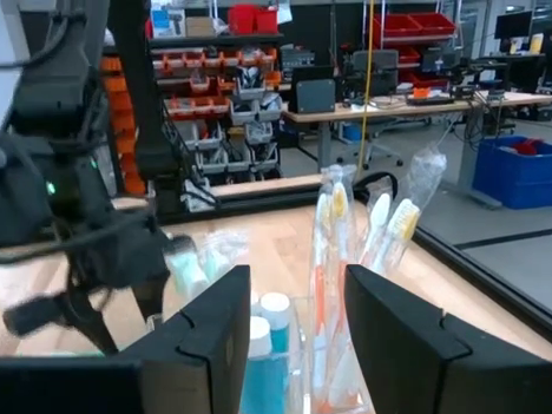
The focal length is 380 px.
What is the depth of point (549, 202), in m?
2.786
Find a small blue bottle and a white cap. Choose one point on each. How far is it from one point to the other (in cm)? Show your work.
Small blue bottle: at (262, 400), depth: about 29.7 cm
White cap: at (260, 348), depth: about 27.6 cm
Offset in the image plane: about 4.8 cm
Depth offset = 29.7 - 27.6 = 2.1 cm
Total distance = sqrt(offset in the image plane^2 + depth offset^2) = sqrt(4.8^2 + 2.1^2) = 5.2 cm
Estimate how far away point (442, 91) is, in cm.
283.7
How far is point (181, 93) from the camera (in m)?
2.290
